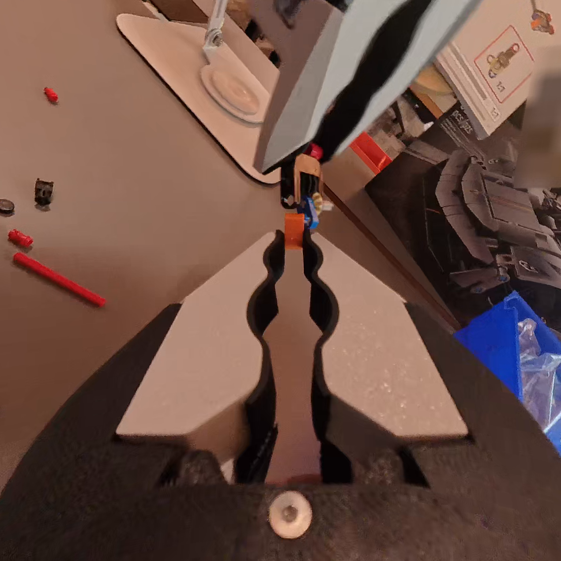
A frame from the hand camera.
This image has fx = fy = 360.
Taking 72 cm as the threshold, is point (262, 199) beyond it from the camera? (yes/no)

No.

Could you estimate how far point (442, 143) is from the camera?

Roughly 42.2 cm from the viewpoint.

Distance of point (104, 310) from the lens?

Point (104, 310) sits about 20.1 cm away.

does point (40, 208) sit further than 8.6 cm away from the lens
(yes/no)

Yes.

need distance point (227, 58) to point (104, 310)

roughly 38.3 cm

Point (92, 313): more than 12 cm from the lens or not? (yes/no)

Yes.

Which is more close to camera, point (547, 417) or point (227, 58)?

Pretty sure it's point (547, 417).

